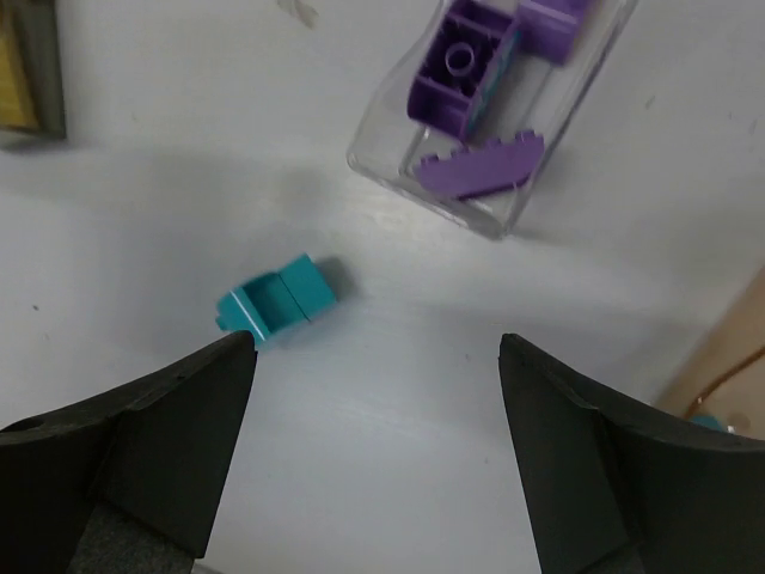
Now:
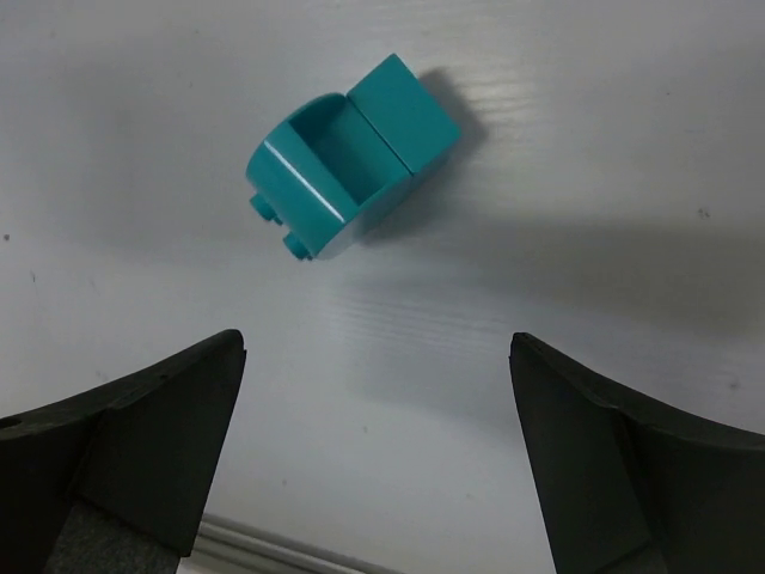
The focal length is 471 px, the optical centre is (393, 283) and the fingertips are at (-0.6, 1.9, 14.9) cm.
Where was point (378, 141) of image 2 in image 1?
[290, 298]
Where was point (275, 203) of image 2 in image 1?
[228, 322]
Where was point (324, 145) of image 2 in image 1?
[258, 296]
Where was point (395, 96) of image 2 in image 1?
[302, 274]
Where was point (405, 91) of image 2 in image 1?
[308, 272]
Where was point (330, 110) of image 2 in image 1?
[265, 279]
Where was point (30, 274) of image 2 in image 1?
[46, 336]
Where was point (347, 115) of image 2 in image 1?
[275, 282]
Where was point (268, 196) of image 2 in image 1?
[224, 318]
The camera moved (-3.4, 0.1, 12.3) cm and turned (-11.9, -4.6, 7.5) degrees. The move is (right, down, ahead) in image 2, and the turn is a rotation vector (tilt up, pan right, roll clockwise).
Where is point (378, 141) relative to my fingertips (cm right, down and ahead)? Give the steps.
Same point in image 1: (290, 298)
Lens distortion: small
Without the rotation = (290, 298) rotated by (11.9, 4.6, -7.5) degrees = (324, 211)
Parallax in y = 211 − 141 = 70 px
Pixels from centre = 211 − 283 = -72 px
Depth = (focal length × move down − pixels from centre × move ahead) / parallax = (471 × 0.1 − (-72) × 12.3) / 70 = (47.1 − (-885.6)) / 70 = 932.7 / 70 = 13.3 cm
Right of the camera = (x − centre x) × depth / focal length = (378 − 393) × 13.3 / 471 = -0.4 cm
Down from the camera = (y − centre y) × depth / focal length = (141 − 283) × 13.3 / 471 = -4.0 cm
Offset = (right, down, depth) − fingertips = (-0.4, -4.0, 13.3) − (-0.6, 1.9, 14.9) = (0.2, -5.9, -1.6) cm
Between the fingers? no
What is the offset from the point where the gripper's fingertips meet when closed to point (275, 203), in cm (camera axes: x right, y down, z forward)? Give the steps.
Same point in image 1: (228, 322)
Lens distortion: small
Without the rotation = (228, 322) rotated by (11.9, 4.6, -7.5) degrees = (269, 243)
Parallax in y = 243 − 203 = 40 px
Pixels from centre = 243 − 283 = -40 px
Depth = (focal length × move down − pixels from centre × move ahead) / parallax = (471 × 0.1 − (-40) × 12.3) / 40 = (47.1 − (-492)) / 40 = 539.1 / 40 = 13.5 cm
Right of the camera = (x − centre x) × depth / focal length = (275 − 393) × 13.5 / 471 = -3.4 cm
Down from the camera = (y − centre y) × depth / focal length = (203 − 283) × 13.5 / 471 = -2.3 cm
Offset = (right, down, depth) − fingertips = (-3.4, -2.3, 13.5) − (-0.6, 1.9, 14.9) = (-2.8, -4.2, -1.4) cm
Between the fingers? no
